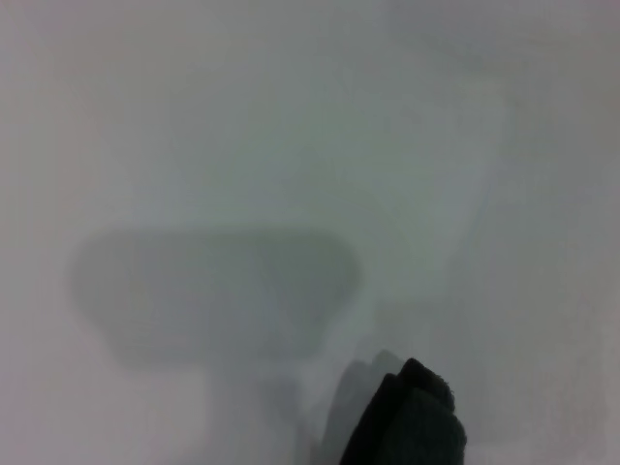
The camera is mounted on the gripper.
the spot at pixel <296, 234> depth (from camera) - 23.3 centimetres
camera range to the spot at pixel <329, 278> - 22.9 centimetres
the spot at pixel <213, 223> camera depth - 23.2 centimetres
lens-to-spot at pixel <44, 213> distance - 22.9 centimetres
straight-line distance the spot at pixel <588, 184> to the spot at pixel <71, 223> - 20.8 centimetres
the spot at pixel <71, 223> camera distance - 22.8 centimetres
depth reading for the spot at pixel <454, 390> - 21.9 centimetres
